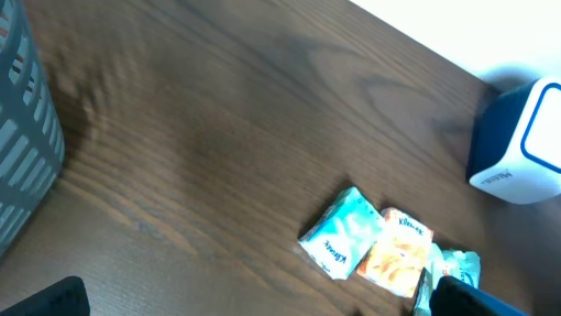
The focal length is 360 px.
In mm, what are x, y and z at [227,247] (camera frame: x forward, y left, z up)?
(327, 50, -83)

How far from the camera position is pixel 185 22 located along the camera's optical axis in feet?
1.233

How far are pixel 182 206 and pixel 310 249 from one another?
0.125m

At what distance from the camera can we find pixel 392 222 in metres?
0.360

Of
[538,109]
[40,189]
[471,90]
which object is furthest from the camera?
[471,90]

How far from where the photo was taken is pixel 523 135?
391 mm

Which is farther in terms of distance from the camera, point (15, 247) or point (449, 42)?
point (449, 42)

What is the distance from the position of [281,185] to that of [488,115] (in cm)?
28.7

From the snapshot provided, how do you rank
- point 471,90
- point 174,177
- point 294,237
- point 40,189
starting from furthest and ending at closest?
point 471,90 → point 294,237 → point 174,177 → point 40,189

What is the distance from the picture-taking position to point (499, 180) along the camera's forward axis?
0.415m

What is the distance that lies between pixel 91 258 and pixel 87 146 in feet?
0.323

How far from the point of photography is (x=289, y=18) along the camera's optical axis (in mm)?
420

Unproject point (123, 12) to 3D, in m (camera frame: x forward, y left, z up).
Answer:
(0.357, 0.160, 0.148)

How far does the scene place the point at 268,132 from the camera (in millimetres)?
373

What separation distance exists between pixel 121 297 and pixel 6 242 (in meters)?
0.098

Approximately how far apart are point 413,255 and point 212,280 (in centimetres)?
19.5

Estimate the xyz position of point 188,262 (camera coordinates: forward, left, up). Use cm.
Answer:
(31.3, 8.3, -9.4)

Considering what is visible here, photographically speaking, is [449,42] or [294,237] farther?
[449,42]

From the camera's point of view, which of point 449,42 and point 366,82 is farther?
point 449,42

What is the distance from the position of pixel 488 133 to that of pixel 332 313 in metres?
0.283

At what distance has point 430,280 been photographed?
367mm

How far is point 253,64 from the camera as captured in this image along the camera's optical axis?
38.8cm

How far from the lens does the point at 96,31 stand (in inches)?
13.48
